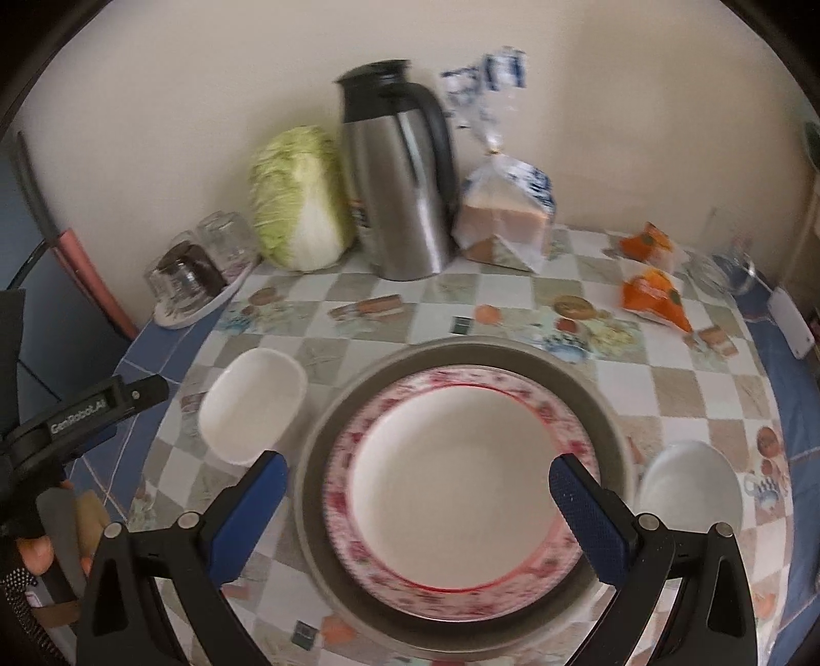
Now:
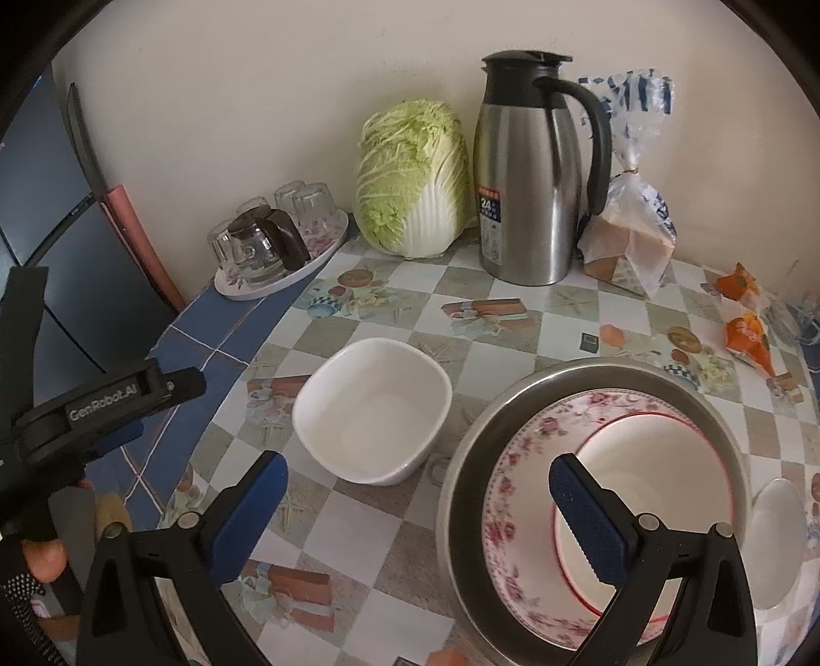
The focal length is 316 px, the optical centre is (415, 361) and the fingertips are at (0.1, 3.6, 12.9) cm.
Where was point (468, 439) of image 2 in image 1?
[317, 425]
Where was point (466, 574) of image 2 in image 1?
[316, 538]
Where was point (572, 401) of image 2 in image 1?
[410, 382]
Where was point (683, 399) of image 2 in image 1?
[538, 367]
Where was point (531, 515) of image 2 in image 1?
[361, 484]
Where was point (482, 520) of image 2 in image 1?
[321, 489]
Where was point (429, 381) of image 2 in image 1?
[294, 380]
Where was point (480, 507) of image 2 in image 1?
[322, 479]
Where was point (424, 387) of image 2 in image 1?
[293, 385]
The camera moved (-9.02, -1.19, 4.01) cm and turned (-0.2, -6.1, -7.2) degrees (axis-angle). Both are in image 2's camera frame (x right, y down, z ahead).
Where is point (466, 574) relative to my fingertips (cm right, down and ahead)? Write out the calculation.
In image 1: (316, 538)
Lens distortion: too large to triangulate
Depth by eye ≈ 14.5 cm
Right of the camera ≈ 2.8 cm
Down from the camera ≈ 11.9 cm
From the fingertips = (right, down, depth) - fingertips = (2.8, 11.9, 14.5) - (0.1, 3.6, 12.9) = (2.7, 8.3, 1.6) cm
Between the fingers? no
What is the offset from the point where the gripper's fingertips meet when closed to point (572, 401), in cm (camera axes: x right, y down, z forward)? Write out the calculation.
In image 1: (410, 382)
Lens distortion: too large to triangulate
Depth by eye ≈ 20.2 cm
Right of the camera ≈ 11.1 cm
Down from the camera ≈ 2.8 cm
From the fingertips = (right, down, depth) - fingertips = (11.1, 2.8, 20.2) - (0.1, 3.6, 12.9) = (11.0, -0.8, 7.3) cm
Between the fingers? no
